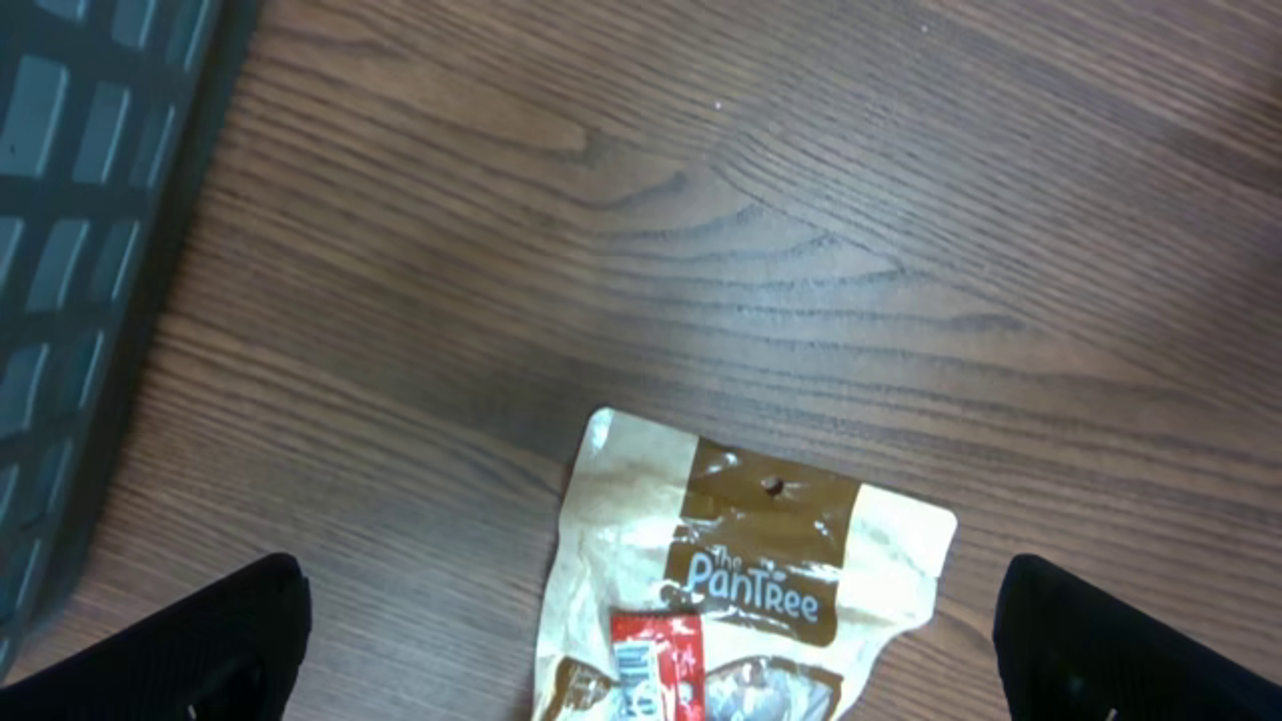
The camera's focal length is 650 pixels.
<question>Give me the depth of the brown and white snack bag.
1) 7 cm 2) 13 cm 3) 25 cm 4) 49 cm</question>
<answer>3)</answer>
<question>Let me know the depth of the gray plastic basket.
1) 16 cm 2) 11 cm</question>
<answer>1)</answer>
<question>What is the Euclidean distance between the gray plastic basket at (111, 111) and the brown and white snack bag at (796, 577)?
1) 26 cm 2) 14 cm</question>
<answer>1)</answer>
